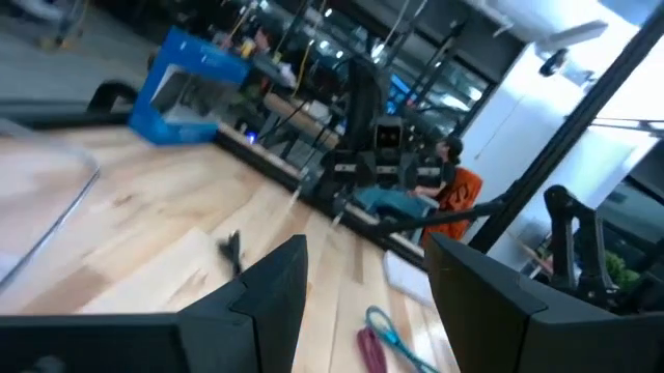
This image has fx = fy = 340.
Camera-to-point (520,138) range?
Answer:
3.84 m.
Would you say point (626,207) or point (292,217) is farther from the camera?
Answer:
Point (626,207).
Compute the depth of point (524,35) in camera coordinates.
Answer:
4.13 m.
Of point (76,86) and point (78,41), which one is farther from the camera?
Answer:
Point (78,41).
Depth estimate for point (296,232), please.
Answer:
0.59 m.
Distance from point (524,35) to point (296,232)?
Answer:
4.73 m.
